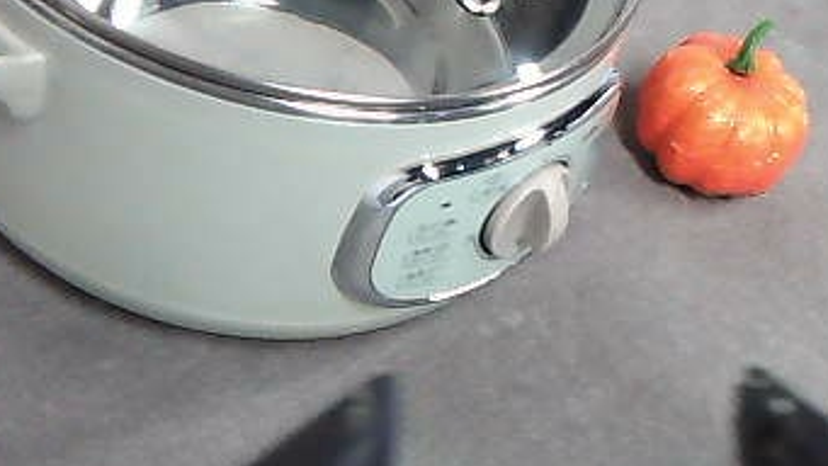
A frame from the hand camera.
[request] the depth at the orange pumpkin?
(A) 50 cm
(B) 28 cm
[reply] A
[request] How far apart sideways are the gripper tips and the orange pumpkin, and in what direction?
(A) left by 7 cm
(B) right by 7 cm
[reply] B
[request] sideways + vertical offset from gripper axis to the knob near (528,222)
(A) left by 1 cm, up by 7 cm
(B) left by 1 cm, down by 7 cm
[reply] B
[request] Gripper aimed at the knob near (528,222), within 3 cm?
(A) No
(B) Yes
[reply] A
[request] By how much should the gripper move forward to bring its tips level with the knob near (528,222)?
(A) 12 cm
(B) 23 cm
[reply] B
